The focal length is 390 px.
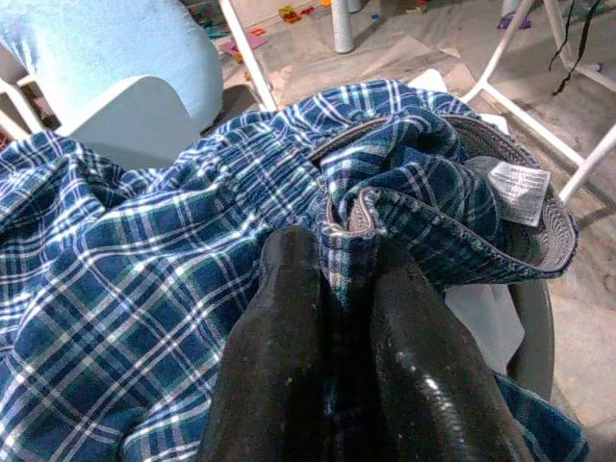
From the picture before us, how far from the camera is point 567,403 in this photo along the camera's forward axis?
0.676m

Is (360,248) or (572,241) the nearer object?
(360,248)

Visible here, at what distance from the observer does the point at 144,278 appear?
0.349 feet

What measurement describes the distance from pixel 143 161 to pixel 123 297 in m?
0.306

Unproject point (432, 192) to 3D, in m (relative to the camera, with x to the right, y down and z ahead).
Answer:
(0.032, -0.009, 0.103)

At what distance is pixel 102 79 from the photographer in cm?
64.8

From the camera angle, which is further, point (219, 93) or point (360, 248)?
point (219, 93)

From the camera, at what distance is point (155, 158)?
390 millimetres

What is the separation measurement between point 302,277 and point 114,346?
2.59 inches

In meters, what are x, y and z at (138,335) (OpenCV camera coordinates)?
(-0.046, 0.029, 0.104)

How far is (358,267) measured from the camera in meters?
0.070

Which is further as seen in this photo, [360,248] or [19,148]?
[19,148]

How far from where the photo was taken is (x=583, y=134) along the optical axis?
104.6 centimetres

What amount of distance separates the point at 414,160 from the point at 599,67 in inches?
57.39

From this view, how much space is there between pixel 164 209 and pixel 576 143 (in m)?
1.201

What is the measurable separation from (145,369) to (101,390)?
0.012 m

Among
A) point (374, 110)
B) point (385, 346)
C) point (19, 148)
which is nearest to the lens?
point (385, 346)

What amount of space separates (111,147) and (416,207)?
0.334 meters

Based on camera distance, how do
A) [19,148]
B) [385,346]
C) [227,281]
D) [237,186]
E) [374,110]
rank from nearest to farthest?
[385,346], [227,281], [237,186], [374,110], [19,148]

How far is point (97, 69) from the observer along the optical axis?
643mm

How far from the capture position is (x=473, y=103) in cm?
124.8

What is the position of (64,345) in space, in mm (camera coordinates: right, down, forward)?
(-64, 31, 102)

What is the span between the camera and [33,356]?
9.9 centimetres
